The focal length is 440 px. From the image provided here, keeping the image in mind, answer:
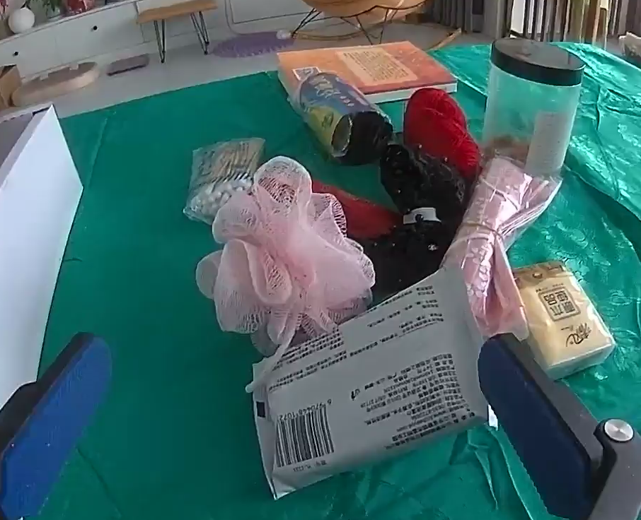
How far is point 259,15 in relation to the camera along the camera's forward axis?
2534 mm

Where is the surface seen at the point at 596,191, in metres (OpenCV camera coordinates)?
(0.262, -0.056, 0.351)

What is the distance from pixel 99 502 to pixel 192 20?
2.833 m

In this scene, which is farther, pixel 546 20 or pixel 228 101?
pixel 546 20

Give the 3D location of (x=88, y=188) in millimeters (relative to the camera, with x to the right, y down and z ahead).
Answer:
(-243, -70, 407)

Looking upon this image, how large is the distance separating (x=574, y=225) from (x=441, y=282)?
0.656ft

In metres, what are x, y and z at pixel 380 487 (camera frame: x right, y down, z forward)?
(0.031, 0.114, 0.197)

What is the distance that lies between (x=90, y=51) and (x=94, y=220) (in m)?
2.717

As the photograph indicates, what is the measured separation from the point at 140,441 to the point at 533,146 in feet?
1.265

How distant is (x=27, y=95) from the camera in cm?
211.7

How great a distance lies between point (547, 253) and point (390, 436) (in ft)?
0.674

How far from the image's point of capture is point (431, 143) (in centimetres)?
37.5

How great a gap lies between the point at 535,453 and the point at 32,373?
0.287 m

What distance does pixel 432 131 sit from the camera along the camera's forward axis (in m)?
0.374

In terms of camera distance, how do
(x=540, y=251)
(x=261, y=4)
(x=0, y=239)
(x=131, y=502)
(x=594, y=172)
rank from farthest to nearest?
1. (x=261, y=4)
2. (x=594, y=172)
3. (x=540, y=251)
4. (x=0, y=239)
5. (x=131, y=502)

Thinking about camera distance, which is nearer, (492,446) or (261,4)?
(492,446)

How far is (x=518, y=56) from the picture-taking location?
1.048 ft

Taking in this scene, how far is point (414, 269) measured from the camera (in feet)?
0.921

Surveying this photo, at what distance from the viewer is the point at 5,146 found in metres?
0.354

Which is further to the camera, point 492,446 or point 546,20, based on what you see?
point 546,20

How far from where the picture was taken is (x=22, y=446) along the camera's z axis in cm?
6.4

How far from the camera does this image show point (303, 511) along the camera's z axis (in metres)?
0.190

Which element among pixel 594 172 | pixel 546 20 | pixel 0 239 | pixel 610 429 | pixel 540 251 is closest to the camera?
pixel 610 429
